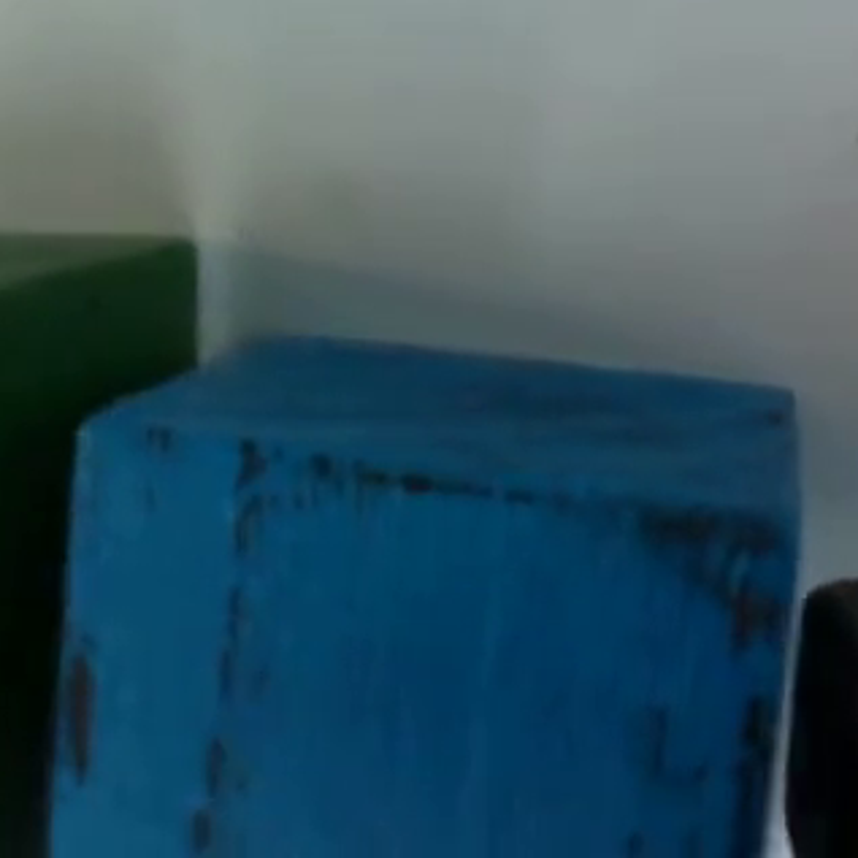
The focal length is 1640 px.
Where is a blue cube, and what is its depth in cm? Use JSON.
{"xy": [415, 602], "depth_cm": 10.5}
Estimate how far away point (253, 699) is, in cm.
10.9
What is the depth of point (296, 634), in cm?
10.7
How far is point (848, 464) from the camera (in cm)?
14.7
